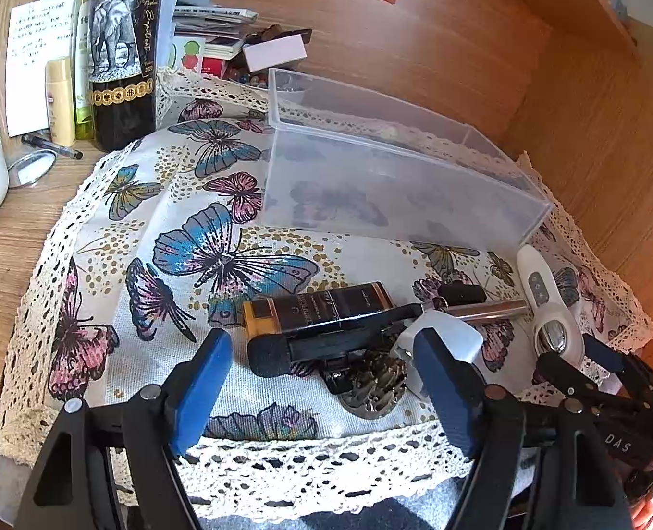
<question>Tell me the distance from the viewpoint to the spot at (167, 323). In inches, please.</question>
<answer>Around 4.9 in.</answer>
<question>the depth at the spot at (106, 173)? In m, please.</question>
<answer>I'd say 0.180 m.</answer>
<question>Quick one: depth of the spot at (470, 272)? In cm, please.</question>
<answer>Approximately 22.2 cm.</answer>
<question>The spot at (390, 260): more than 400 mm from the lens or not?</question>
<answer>No</answer>
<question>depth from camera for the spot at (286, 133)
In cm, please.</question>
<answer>About 13.9 cm from the camera.</answer>
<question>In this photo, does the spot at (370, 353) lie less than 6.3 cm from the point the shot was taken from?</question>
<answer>No</answer>
